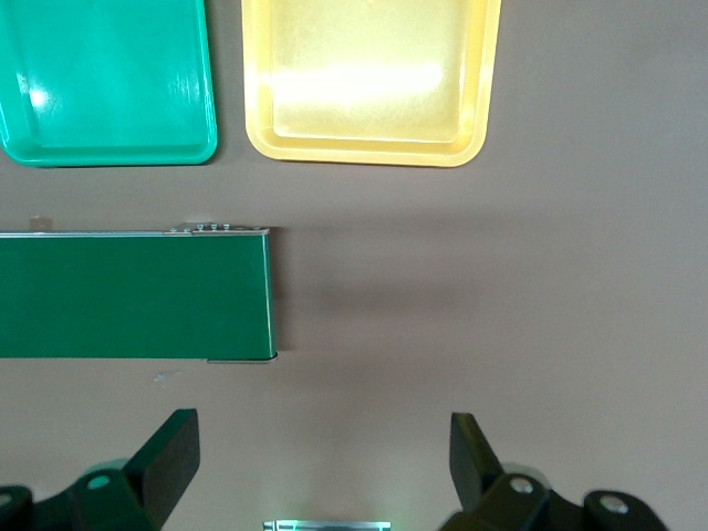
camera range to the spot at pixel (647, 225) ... 0.515 m
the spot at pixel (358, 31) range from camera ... 0.465 m
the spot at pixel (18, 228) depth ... 0.542 m
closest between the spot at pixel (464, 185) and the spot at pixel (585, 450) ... The spot at pixel (464, 185)
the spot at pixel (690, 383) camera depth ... 0.573 m
